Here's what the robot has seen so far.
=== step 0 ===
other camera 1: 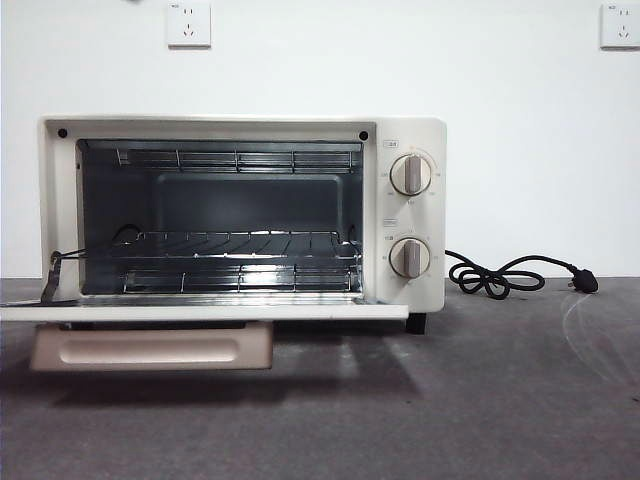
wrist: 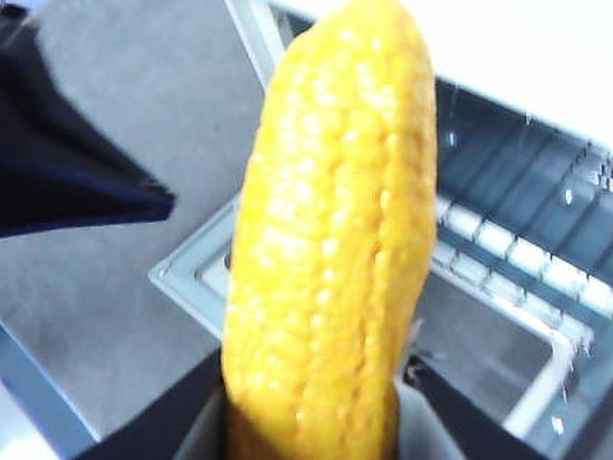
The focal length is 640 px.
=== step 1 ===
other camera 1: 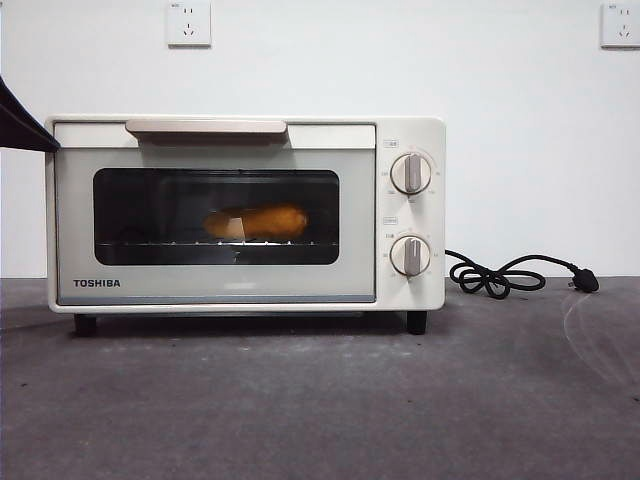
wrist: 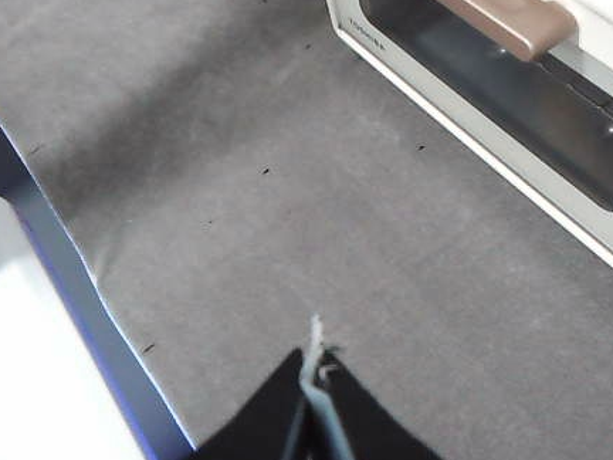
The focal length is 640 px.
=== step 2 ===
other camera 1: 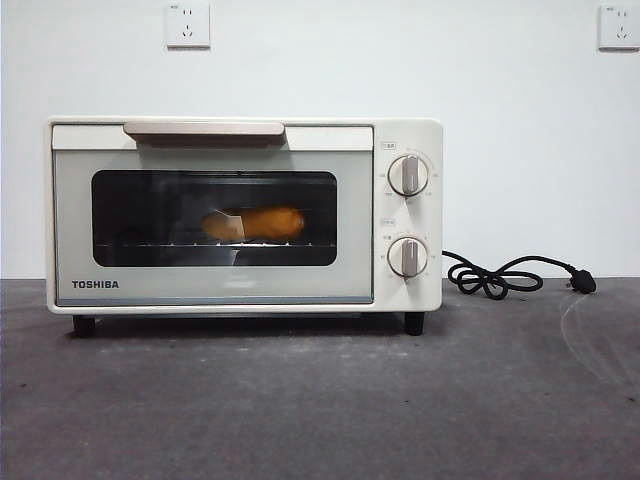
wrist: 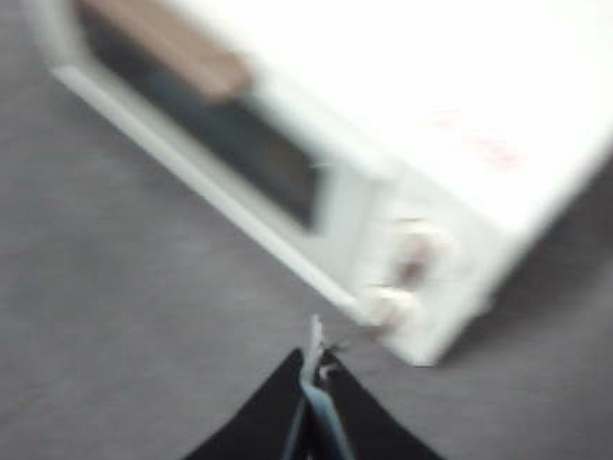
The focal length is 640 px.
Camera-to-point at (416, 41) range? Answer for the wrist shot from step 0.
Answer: 107 millimetres
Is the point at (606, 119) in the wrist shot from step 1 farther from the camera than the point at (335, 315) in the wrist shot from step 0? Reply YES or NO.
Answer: YES
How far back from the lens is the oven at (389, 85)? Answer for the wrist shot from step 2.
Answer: 276 millimetres
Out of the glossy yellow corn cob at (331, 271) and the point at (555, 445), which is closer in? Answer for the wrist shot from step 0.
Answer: the glossy yellow corn cob at (331, 271)
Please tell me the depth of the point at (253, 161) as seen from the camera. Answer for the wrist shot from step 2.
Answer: 371 millimetres
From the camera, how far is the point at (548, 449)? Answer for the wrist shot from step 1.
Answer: 369 millimetres
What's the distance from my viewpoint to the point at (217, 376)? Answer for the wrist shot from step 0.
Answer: 113 millimetres
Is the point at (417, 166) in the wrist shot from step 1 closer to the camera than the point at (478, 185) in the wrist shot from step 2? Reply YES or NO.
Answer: NO
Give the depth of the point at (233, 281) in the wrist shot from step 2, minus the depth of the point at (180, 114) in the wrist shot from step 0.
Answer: -182 millimetres
